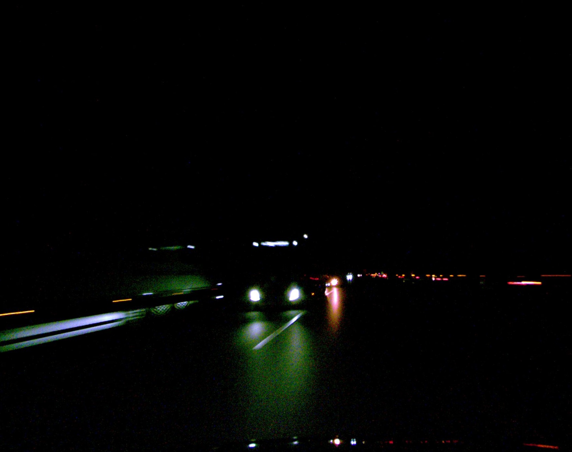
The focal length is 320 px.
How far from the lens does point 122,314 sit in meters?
9.51

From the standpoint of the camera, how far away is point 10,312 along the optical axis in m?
6.79

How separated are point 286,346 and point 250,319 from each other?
18.7 feet

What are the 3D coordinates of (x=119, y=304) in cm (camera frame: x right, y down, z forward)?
(-440, 216, 956)

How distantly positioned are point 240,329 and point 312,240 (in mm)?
9865

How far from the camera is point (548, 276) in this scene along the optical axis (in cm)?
3526

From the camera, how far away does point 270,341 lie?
813 cm

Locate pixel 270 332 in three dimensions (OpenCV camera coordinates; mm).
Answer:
(-425, 3179, 9579)

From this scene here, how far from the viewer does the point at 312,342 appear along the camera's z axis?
24.7 feet

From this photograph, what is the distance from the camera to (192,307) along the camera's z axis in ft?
43.3

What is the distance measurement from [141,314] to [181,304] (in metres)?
2.09

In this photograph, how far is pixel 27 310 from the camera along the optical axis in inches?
279

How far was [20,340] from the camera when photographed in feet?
22.8

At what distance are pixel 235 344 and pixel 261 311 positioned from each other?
24.3 feet

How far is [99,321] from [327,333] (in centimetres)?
573

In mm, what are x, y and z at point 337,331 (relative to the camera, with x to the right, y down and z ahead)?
(1485, 2963, 8660)

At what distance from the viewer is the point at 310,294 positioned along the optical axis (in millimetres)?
17556
